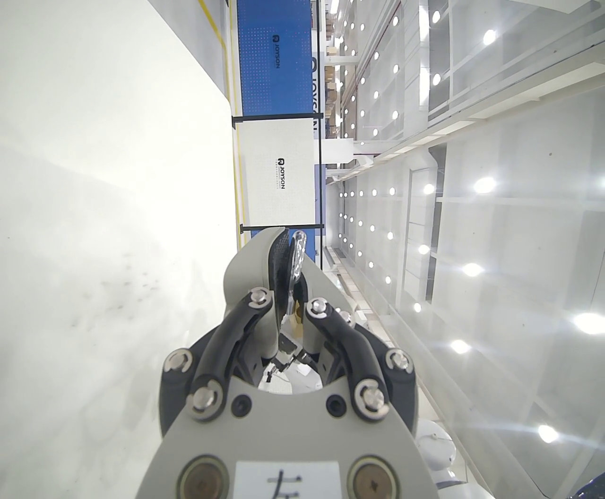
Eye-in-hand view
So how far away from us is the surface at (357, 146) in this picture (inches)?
The surface at (357, 146) sits about 358 in away.
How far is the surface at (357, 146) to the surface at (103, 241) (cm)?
It comes to 1021 cm.
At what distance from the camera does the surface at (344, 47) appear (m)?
The depth is 9.20 m.
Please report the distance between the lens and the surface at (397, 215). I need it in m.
It's roughly 8.91 m from the lens.
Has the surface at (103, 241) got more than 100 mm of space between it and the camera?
yes
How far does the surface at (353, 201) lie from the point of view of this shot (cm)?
Roughly 1103 cm from the viewpoint.
